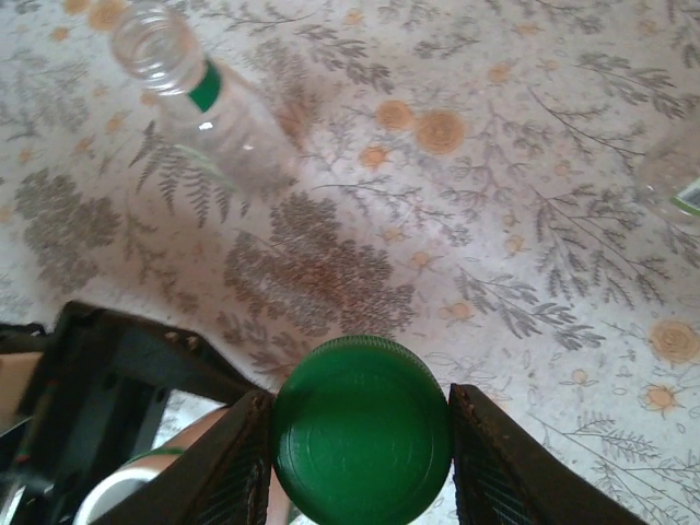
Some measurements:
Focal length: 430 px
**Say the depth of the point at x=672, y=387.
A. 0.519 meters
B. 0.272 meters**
B

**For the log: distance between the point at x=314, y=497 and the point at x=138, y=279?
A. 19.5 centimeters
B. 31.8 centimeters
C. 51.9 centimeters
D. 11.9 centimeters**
B

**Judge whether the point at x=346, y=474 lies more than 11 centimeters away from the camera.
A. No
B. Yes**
A

